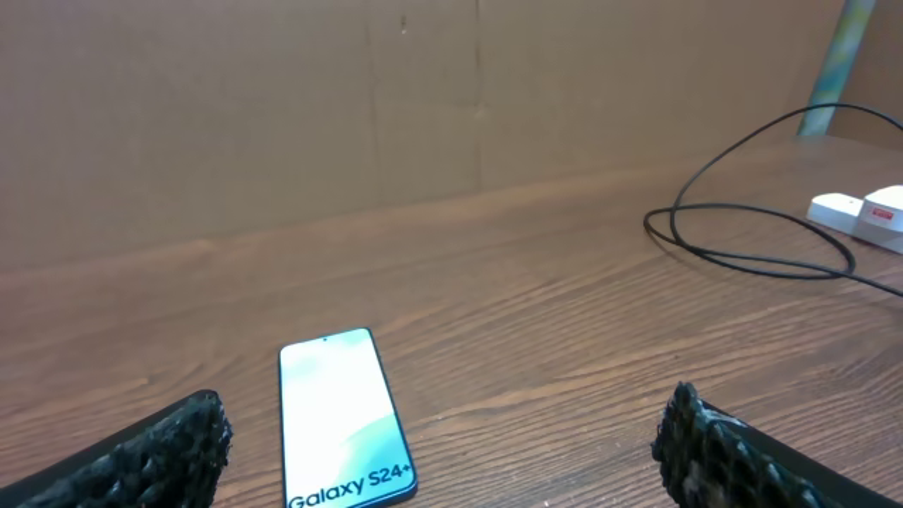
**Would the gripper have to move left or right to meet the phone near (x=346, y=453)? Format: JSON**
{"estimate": "left"}

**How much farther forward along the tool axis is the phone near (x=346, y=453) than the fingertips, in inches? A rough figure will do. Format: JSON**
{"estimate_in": 5}

